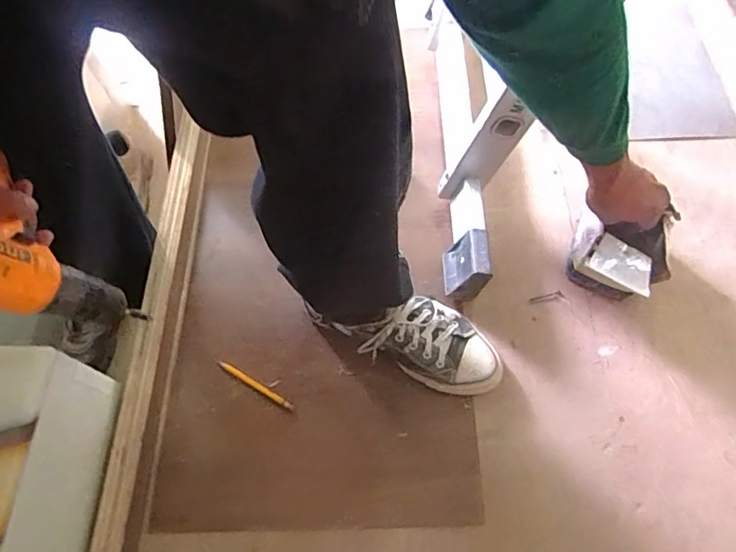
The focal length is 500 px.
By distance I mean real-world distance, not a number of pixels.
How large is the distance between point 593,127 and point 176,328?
0.597 m

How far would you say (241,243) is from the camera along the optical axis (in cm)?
80.2

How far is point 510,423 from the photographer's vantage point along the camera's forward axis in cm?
65.6

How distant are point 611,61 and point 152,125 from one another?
1.267 meters

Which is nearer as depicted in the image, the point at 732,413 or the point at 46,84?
the point at 46,84

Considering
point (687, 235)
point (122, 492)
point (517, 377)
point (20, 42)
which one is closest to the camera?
point (20, 42)

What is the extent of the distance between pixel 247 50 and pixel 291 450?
49.0 cm

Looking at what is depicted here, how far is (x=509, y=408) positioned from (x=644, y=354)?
0.215 meters

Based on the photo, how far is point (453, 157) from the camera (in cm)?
83.9

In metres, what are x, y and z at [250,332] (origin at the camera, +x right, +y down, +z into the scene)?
(-0.171, 0.082, 0.734)

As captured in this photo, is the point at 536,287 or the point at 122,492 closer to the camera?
the point at 122,492

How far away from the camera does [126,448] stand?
2.070 feet

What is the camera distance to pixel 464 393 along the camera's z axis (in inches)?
25.68

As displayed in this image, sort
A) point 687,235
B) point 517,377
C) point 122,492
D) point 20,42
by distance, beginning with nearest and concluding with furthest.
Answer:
point 20,42 → point 122,492 → point 517,377 → point 687,235

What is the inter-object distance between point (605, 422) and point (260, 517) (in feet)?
1.494

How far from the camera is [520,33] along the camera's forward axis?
35.7cm

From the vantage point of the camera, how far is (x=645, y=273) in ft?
2.141

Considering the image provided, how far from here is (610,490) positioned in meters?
0.626

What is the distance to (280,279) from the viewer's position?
76.5cm

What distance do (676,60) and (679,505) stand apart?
2.671 ft

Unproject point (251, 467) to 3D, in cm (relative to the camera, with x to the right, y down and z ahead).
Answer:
(-14.9, 24.6, 64.7)

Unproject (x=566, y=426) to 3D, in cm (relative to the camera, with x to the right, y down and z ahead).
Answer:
(26.0, 19.7, 65.4)

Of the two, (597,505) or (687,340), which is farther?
(687,340)
